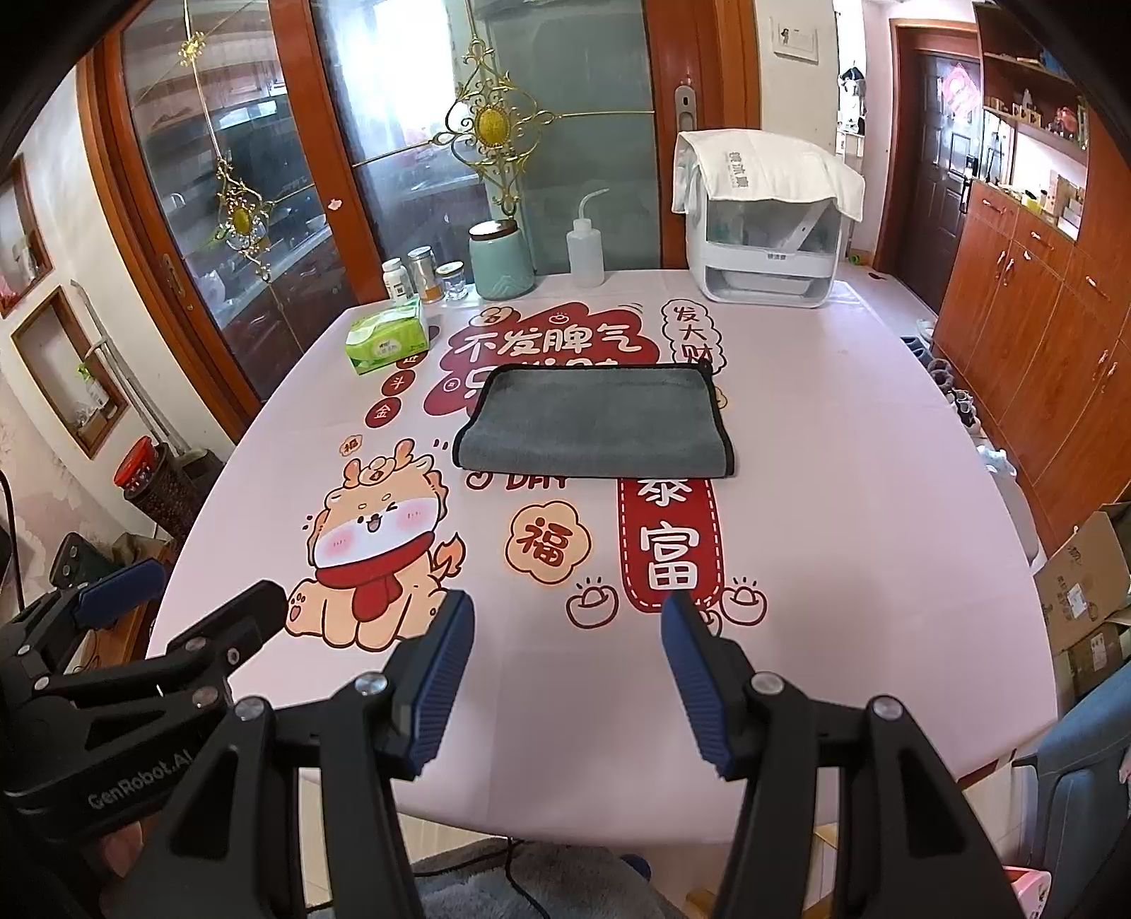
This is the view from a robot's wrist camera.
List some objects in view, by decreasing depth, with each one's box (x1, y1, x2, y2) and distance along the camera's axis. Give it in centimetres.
1. small glass jar: [436, 261, 467, 300], 75.1 cm
2. teal canister: [469, 218, 534, 300], 68.3 cm
3. white squeeze bottle: [566, 188, 610, 288], 67.7 cm
4. green tissue pack: [345, 298, 428, 375], 61.9 cm
5. gray folded towel: [452, 364, 734, 479], 47.2 cm
6. white towel: [672, 129, 865, 222], 46.2 cm

